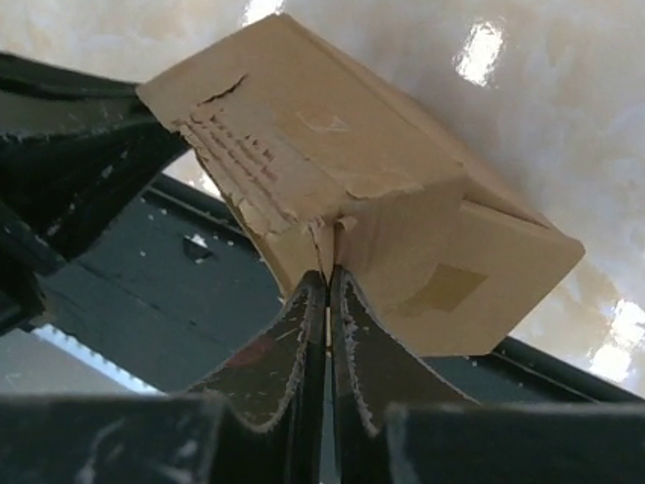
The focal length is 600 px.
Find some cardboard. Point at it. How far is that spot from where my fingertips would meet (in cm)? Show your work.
Where the fingertips would meet: pixel (330, 282), depth ≈ 14.9 cm
Cardboard: pixel (333, 167), depth ≈ 14.9 cm
Ahead = object depth − fingertip depth = 14.9 − 14.9 = 0.0 cm
Right of the fingertips ≈ 0.1 cm
Down from the fingertips ≈ -2.9 cm
Distance = √(ahead² + right² + down²) = √(0.0² + 0.1² + (-2.9)²) = 2.9 cm
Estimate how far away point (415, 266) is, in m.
0.176
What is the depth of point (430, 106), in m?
0.294
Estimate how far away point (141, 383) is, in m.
0.381
